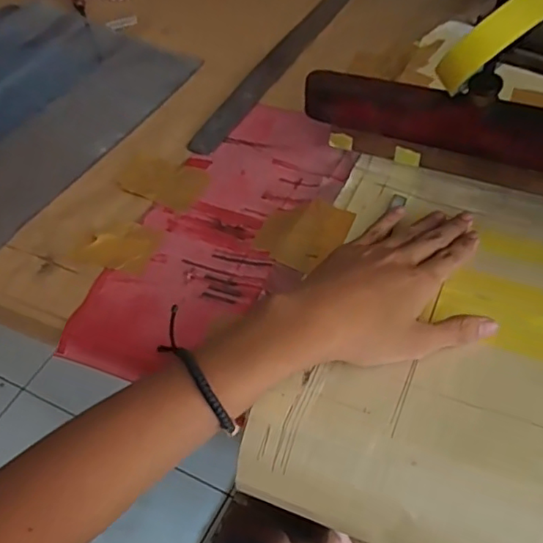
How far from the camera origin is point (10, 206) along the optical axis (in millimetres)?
488

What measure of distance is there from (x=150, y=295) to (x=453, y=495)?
0.248 m

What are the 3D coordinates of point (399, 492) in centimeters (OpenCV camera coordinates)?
(7.7, 13.4, 33.1)

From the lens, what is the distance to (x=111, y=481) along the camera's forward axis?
1.020 ft

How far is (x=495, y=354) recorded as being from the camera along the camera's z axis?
38.0 cm

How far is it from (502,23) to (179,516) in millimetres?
1063

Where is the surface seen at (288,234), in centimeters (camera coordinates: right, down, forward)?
(1.3, -2.6, 44.6)

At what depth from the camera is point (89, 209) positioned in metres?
0.489

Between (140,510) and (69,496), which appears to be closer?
(69,496)

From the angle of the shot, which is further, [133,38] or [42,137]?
[133,38]

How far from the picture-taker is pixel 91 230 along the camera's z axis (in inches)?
18.57

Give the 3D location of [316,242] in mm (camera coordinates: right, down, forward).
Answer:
(35, -20, 442)

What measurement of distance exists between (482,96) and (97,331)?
1.019ft

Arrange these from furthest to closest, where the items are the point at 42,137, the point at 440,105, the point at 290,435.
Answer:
the point at 42,137 → the point at 440,105 → the point at 290,435

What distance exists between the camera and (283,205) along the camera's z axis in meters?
0.478

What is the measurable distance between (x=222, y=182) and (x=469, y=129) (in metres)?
0.200

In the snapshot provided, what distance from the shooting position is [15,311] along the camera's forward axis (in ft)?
1.424

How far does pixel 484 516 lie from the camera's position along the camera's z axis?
1.024 feet

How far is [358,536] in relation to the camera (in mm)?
344

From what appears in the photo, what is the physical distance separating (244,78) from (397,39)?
0.549 feet

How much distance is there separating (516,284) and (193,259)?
0.785 feet

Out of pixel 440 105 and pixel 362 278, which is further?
pixel 440 105

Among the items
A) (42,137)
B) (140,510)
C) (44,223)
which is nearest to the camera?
(44,223)
